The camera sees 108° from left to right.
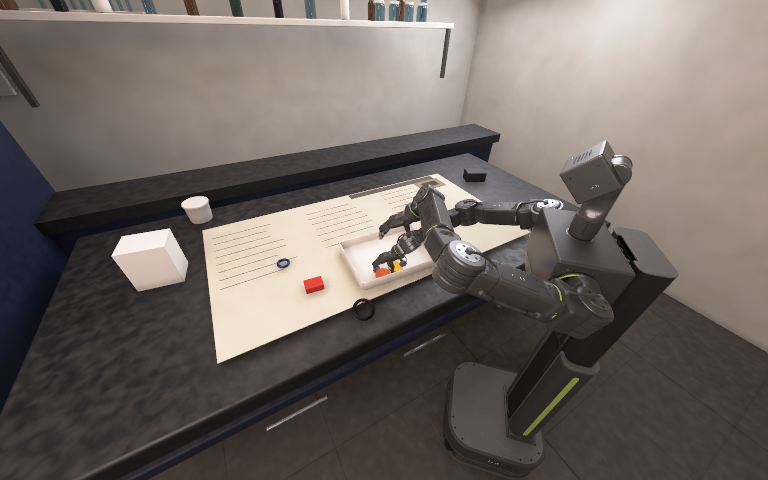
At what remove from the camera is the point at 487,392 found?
146.4 centimetres

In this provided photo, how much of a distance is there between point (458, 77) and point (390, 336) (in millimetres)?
3416

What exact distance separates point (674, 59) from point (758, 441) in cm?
238.5

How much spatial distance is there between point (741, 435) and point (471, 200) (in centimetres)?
207.3

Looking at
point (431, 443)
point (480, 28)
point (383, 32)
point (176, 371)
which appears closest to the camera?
point (176, 371)

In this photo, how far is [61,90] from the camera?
1.921 meters

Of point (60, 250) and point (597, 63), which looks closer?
point (60, 250)

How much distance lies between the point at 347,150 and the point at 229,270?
55.88 inches

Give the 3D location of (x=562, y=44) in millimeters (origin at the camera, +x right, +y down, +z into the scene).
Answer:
(1589, -1740, 2509)

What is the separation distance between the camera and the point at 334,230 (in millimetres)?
1514

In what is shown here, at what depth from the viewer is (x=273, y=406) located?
935mm

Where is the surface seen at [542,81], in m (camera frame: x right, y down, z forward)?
(1.544, -1.544, 2.746)

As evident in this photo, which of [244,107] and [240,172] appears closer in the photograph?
[240,172]

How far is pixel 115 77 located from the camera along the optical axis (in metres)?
2.012

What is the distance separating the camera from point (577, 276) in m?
0.675

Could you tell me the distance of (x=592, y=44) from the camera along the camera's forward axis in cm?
232.3

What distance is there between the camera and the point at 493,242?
1.469m

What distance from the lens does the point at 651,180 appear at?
2.245 meters

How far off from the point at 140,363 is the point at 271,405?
462mm

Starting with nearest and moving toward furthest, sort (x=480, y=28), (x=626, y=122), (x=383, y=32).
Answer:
1. (x=626, y=122)
2. (x=383, y=32)
3. (x=480, y=28)

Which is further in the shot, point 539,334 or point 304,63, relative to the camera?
point 304,63

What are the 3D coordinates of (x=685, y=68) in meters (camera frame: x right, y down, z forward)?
(2.052, -1.167, 1.919)

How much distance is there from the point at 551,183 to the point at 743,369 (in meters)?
1.919
